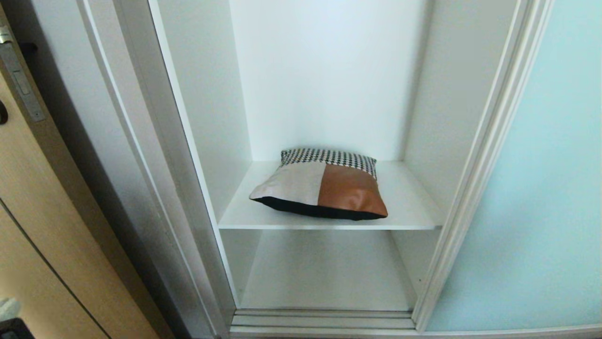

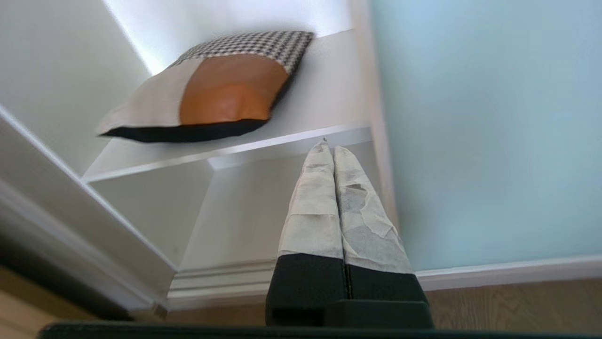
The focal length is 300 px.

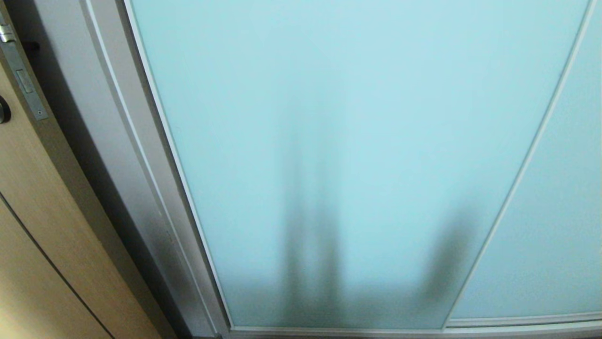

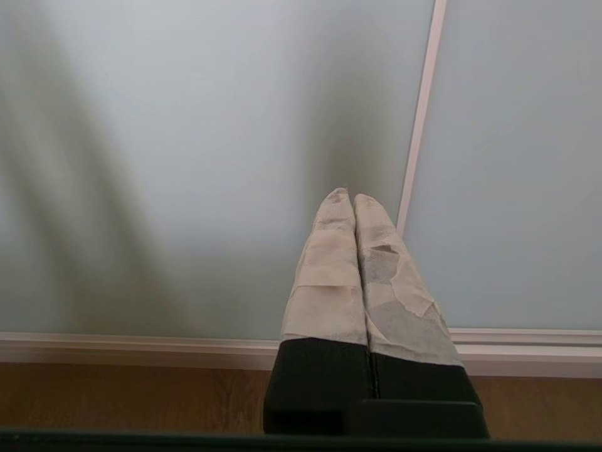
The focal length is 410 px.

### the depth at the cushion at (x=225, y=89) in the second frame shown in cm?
59.4

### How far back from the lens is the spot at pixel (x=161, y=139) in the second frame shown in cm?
68.2

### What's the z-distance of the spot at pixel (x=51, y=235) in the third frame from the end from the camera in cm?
72.5

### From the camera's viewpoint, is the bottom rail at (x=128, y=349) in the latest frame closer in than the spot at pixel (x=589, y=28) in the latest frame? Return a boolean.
false

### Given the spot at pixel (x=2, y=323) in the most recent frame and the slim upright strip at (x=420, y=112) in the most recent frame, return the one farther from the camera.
spot at pixel (x=2, y=323) in the most recent frame

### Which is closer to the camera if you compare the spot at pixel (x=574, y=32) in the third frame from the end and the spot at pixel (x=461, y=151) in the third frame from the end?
spot at pixel (x=574, y=32) in the third frame from the end

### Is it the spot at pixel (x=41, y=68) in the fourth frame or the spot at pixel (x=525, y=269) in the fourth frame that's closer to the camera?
spot at pixel (x=41, y=68) in the fourth frame

